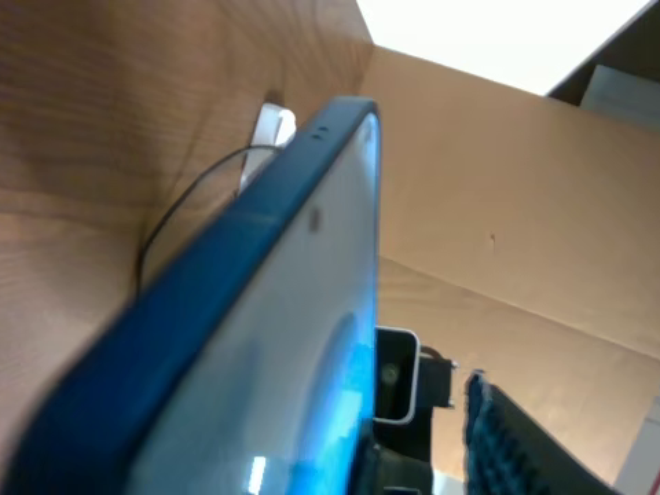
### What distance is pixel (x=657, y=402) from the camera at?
2.655m

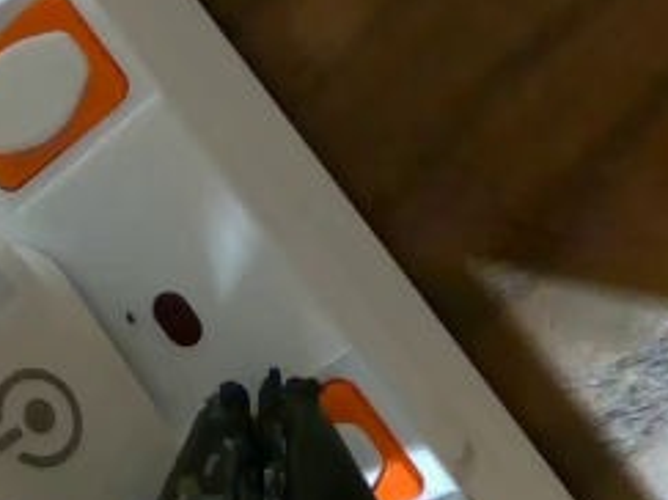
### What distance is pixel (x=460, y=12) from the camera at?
0.099m

